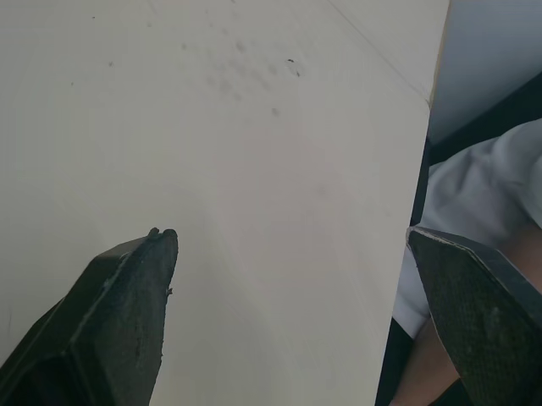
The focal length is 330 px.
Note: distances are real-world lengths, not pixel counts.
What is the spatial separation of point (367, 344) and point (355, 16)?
0.973 feet

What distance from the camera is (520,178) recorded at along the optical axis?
0.510m

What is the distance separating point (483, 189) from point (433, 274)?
59.1 centimetres

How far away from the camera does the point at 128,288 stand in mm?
65

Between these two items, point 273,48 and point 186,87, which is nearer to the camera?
point 186,87

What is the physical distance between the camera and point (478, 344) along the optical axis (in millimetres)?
69

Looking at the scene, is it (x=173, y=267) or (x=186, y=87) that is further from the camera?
(x=186, y=87)

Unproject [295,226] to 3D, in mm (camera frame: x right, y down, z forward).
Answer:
(14, 13, 179)

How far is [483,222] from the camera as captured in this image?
0.548 meters

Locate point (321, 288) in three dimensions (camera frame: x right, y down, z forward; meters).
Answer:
(0.026, 0.045, 0.172)

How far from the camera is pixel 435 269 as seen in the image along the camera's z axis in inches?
3.36

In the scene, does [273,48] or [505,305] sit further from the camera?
[273,48]

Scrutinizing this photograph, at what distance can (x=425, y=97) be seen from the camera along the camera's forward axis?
1.117ft

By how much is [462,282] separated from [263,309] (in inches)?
3.56

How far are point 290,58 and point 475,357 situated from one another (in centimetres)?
21.9

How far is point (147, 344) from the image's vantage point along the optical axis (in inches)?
2.93

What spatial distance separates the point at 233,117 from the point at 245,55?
5.4 centimetres

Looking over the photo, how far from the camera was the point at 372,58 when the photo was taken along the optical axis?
0.306 m

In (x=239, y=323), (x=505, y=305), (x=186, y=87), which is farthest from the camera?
(x=186, y=87)

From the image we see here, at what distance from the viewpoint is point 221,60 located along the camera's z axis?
20.1cm

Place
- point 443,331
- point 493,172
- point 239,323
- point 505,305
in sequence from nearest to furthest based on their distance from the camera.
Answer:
point 505,305 → point 443,331 → point 239,323 → point 493,172

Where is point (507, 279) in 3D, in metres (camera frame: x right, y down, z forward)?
(0.046, 0.015, 0.064)

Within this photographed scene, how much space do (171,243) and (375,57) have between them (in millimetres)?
289
